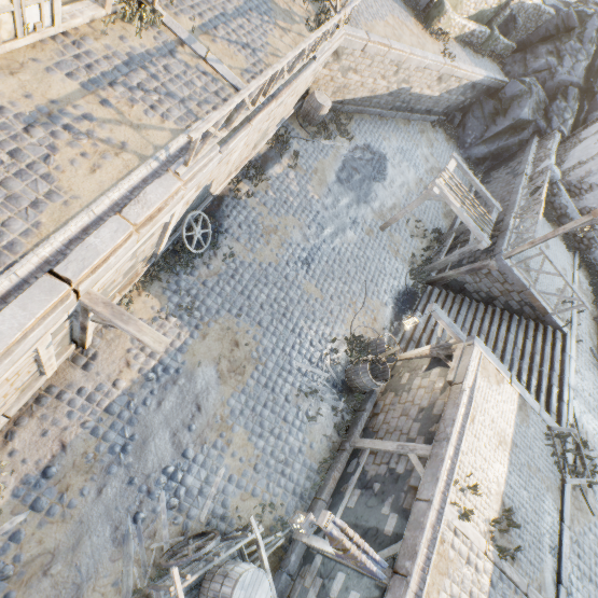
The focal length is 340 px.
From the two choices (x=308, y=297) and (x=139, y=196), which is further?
(x=308, y=297)

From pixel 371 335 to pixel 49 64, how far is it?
437 inches

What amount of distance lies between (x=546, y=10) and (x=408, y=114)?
1262 centimetres

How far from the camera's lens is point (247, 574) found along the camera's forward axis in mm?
6217

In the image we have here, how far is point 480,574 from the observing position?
23.3ft

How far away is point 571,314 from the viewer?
14.2m

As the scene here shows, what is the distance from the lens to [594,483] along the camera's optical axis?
388 inches

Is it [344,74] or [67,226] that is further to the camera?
[344,74]

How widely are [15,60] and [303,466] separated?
35.0ft

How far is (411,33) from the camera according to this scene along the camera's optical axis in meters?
16.5

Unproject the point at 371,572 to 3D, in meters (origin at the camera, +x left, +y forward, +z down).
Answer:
(-1.31, 6.27, 4.97)

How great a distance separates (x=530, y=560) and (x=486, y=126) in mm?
23091

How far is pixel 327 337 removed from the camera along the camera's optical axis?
11.5 meters

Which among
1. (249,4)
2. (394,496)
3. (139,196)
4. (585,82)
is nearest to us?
(139,196)

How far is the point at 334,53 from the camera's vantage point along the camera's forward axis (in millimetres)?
13459

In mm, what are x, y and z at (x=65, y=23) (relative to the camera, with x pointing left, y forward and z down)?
(4480, 6533, -5279)

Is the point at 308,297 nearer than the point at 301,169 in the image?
Yes

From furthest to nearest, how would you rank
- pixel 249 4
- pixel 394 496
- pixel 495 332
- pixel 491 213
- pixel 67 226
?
pixel 491 213, pixel 495 332, pixel 249 4, pixel 394 496, pixel 67 226

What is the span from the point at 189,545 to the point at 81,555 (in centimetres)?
198

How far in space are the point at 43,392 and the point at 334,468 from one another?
23.9 ft

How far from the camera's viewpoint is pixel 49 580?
615 cm

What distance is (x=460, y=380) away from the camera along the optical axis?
9190 mm

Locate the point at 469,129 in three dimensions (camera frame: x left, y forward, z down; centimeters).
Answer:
(-1101, 2255, -1095)
